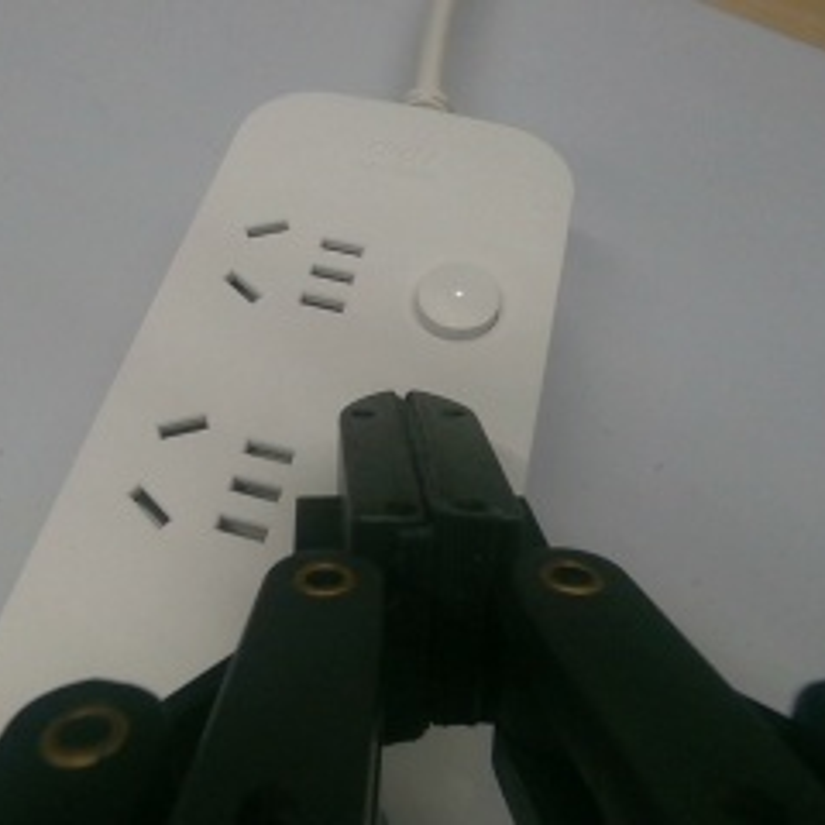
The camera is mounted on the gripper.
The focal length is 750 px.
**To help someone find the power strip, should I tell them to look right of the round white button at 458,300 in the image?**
No

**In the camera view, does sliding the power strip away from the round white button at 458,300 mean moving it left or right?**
Left

